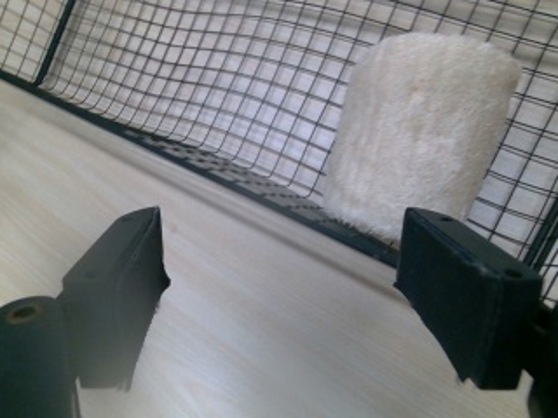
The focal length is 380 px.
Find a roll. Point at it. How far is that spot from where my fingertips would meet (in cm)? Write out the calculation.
Where the fingertips would meet: pixel (277, 230), depth ~ 11.2 cm
Roll: pixel (417, 131), depth ~ 14.1 cm
Forward = object depth - fingertip depth = 14.1 - 11.2 = 2.9 cm
Right of the fingertips ~ 5.5 cm
Down from the fingertips ~ -3.5 cm
Distance = sqrt(forward**2 + right**2 + down**2) = sqrt(2.9**2 + 5.5**2 + (-3.5)**2) = 7.1 cm
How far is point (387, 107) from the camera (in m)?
0.145
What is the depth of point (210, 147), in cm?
24.7
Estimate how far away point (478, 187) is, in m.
0.146
